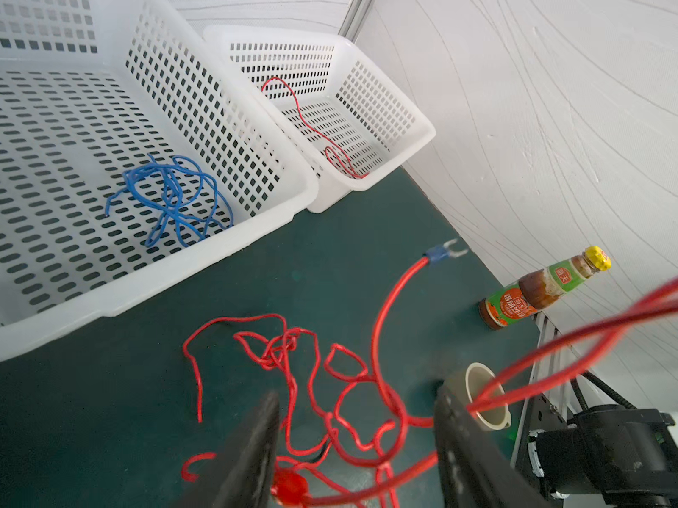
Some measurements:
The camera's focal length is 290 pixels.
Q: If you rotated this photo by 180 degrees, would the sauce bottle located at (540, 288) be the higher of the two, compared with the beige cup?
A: no
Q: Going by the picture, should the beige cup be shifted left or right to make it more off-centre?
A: right
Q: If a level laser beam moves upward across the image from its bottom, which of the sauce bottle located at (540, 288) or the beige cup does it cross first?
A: the beige cup
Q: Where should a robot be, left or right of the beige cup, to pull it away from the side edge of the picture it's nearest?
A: left
